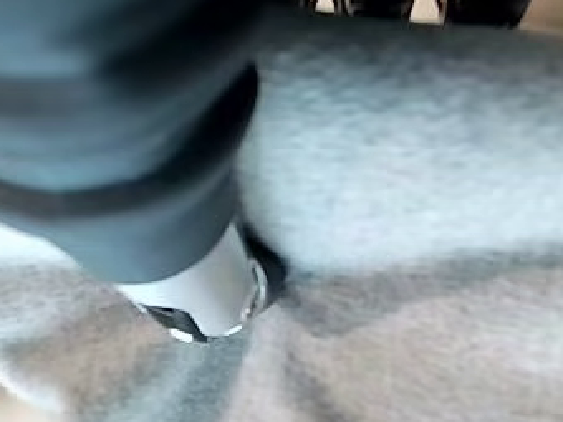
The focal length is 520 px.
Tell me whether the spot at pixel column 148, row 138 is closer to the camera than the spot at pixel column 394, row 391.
yes

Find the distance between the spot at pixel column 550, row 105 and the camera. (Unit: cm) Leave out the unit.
9.1

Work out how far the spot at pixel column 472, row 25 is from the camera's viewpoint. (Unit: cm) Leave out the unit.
9.5

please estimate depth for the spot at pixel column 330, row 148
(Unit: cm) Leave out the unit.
9.6

